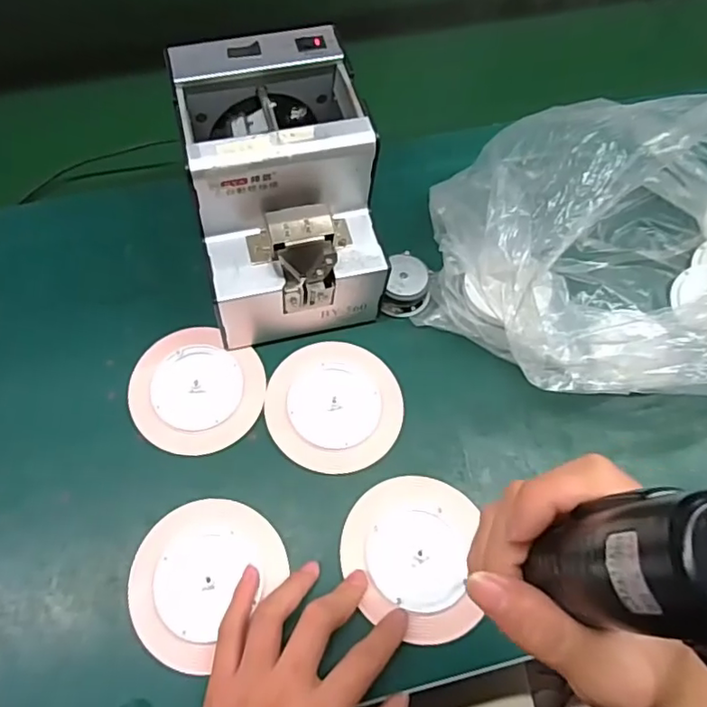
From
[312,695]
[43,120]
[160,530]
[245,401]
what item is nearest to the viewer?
[312,695]

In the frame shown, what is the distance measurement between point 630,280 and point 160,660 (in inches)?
18.02

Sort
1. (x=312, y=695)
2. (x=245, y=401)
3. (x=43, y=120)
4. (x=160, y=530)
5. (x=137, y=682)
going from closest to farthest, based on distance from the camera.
(x=312, y=695), (x=137, y=682), (x=160, y=530), (x=245, y=401), (x=43, y=120)

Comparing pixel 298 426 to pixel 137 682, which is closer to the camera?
pixel 137 682

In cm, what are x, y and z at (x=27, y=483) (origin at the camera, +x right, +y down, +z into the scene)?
(-23.2, 9.2, 39.6)

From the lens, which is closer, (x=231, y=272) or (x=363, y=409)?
(x=231, y=272)

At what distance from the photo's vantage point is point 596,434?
454 mm

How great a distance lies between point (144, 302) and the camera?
46.5 cm

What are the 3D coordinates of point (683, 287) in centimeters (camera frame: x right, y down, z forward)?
(26.9, -5.6, 49.8)

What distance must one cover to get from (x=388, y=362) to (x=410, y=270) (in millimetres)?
77

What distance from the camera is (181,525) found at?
39.3 centimetres

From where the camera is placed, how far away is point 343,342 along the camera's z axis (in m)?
0.458

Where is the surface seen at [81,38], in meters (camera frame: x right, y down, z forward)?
(-0.339, -0.394, 0.672)

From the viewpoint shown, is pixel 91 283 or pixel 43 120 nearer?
pixel 91 283

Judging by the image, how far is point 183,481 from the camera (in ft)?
1.343

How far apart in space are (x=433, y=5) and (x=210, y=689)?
38.02 inches

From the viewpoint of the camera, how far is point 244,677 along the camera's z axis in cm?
33.7

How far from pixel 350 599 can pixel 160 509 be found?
14.3 centimetres

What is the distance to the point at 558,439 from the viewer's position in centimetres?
44.7

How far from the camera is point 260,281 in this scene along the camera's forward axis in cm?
39.2

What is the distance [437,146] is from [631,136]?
22.4 cm

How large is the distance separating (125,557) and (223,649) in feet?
0.302

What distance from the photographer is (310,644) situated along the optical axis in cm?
33.6
